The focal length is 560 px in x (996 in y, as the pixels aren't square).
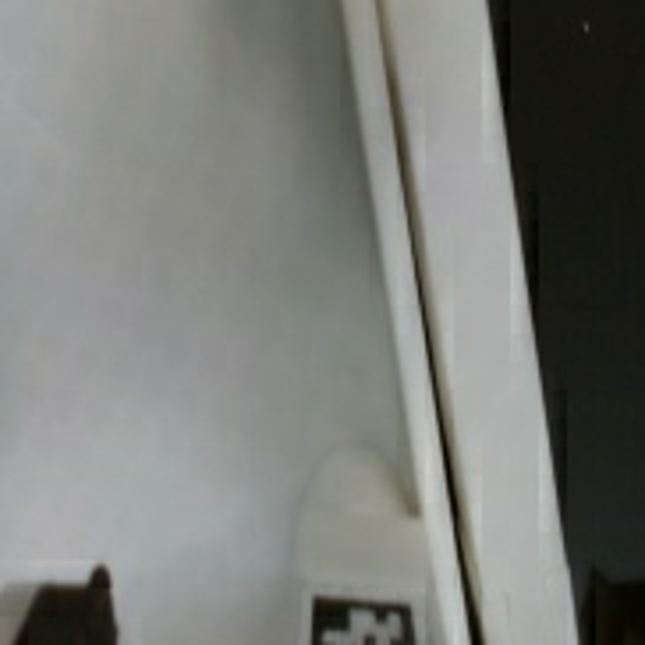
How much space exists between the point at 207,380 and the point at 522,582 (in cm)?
8.8

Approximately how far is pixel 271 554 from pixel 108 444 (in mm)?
50

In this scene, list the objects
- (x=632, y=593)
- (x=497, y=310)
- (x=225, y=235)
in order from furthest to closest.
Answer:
(x=225, y=235), (x=497, y=310), (x=632, y=593)

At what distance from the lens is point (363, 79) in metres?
0.122

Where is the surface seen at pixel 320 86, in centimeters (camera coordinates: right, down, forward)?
(0.0, -3.5, 14.6)

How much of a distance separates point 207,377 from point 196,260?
1.9 cm

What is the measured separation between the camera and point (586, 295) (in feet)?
0.506

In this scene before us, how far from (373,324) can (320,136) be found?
3.2cm

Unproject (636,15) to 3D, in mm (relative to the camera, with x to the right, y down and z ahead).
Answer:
(81, -44, 145)

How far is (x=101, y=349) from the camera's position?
0.517 feet

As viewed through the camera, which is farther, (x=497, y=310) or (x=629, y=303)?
(x=629, y=303)

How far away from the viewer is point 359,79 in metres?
0.122

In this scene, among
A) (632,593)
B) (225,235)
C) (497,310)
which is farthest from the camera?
(225,235)

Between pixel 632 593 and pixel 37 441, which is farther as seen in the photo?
pixel 37 441

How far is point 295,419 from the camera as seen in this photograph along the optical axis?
0.158m

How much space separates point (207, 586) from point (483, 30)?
0.114 meters

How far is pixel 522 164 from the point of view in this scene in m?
0.150

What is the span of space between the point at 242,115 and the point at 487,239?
0.065 m

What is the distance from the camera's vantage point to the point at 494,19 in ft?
0.479

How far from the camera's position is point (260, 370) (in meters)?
0.157

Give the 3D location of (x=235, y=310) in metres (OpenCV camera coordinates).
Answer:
(-0.024, -0.002, 0.155)

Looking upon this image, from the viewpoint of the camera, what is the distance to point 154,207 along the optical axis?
152 mm

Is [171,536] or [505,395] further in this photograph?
[171,536]
